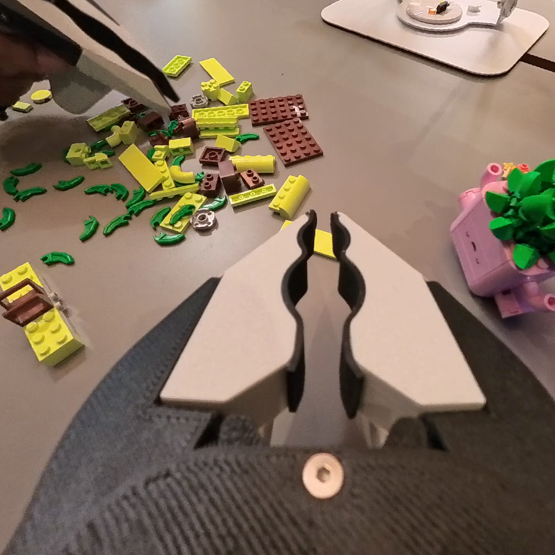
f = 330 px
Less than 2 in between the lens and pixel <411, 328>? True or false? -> False.
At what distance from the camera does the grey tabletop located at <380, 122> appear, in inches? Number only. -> 10.2
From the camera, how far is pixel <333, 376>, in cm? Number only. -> 16.9
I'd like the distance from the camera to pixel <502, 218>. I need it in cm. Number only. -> 13.3
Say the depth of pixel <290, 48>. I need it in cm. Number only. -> 33.2
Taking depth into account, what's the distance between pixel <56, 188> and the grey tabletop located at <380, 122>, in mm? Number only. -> 249
